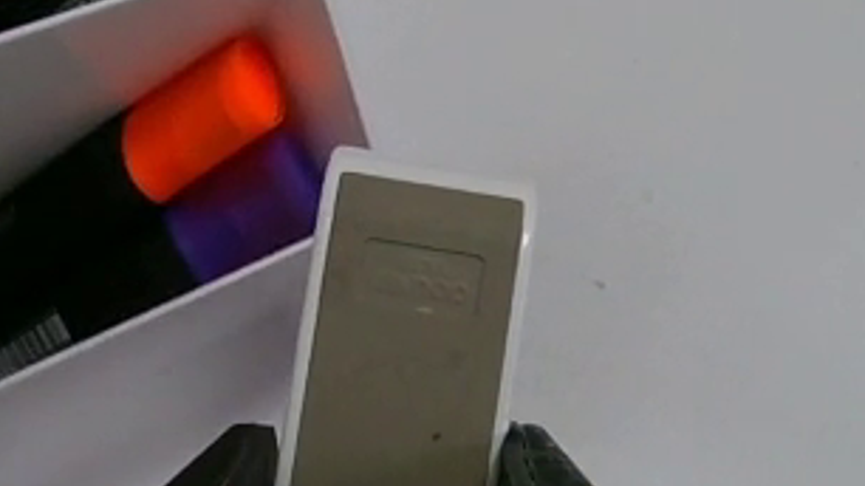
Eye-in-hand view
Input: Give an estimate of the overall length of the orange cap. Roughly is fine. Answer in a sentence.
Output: Measured end to end, the orange cap is approximately 4 cm.
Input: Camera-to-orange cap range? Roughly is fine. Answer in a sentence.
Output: Seen from the camera, the orange cap lies at a depth of 23 cm.
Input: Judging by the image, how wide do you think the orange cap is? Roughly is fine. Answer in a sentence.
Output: To grasp the orange cap, the gripper must open about 2 cm.
